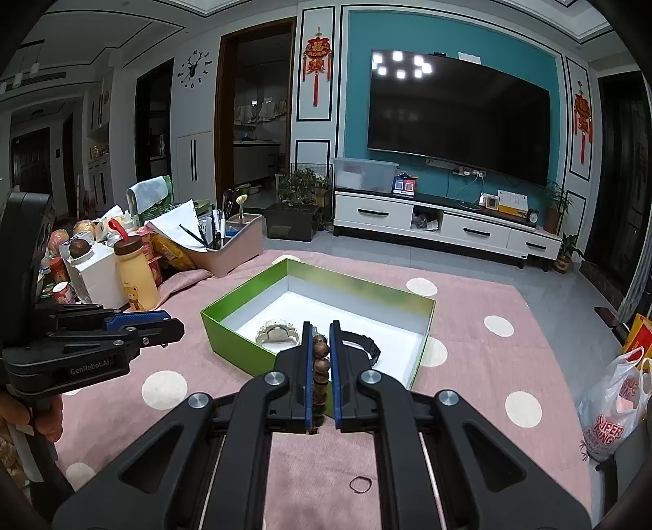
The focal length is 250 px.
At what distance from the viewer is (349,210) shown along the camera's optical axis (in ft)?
6.250

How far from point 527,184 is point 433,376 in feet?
7.419

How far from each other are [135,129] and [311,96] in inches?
109.42

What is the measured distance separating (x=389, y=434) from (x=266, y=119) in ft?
14.679

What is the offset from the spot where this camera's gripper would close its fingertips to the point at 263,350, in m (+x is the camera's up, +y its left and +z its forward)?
(-0.057, 0.066, 0.130)

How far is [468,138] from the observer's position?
1.597 meters

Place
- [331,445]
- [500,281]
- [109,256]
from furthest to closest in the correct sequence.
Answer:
[500,281]
[109,256]
[331,445]

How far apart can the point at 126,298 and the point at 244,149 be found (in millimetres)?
3109

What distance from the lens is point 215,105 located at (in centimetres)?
212.0

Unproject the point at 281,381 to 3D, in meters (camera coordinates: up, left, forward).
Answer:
(-0.038, 0.013, 0.074)

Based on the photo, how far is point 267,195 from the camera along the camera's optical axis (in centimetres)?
347.2

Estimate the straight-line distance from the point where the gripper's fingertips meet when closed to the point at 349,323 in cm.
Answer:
29.4

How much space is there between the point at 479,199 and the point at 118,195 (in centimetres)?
430.5

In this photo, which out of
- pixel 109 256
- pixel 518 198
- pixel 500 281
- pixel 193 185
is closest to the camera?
pixel 109 256

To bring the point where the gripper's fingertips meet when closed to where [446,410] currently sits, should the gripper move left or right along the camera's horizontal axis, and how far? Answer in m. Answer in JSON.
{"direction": "right", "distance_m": 0.034}

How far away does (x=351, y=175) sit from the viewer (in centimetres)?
181.3

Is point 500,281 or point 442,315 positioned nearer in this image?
point 442,315

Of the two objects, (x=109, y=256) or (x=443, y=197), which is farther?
(x=443, y=197)

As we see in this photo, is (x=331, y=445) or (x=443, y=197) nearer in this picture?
(x=331, y=445)

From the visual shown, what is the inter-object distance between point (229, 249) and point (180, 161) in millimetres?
2822

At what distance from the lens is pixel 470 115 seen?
150.6 cm

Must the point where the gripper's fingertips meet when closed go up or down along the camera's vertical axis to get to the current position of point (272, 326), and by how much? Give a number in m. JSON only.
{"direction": "down", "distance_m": 0.051}

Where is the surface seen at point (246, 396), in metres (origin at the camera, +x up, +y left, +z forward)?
(-0.040, 0.023, 0.066)

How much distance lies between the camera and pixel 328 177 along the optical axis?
2.129 meters

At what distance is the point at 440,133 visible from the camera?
1667mm

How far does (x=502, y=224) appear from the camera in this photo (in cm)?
155.3

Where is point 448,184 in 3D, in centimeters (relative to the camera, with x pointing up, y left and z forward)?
(68.3, -107.0, 187.1)
